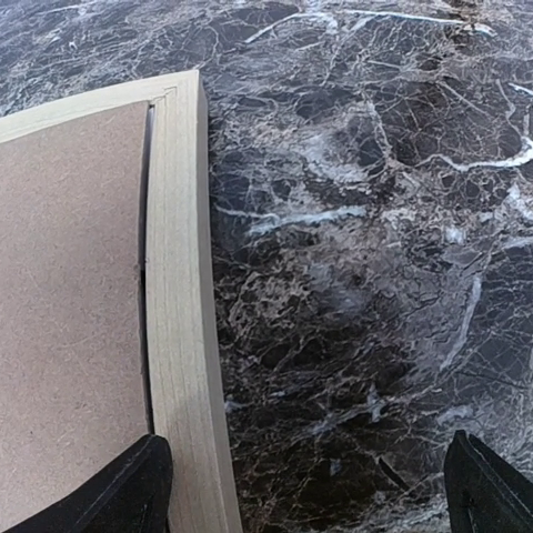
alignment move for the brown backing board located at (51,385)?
8.9 centimetres to the left, 0.2 centimetres up
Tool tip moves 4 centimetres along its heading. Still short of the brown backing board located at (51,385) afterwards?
No
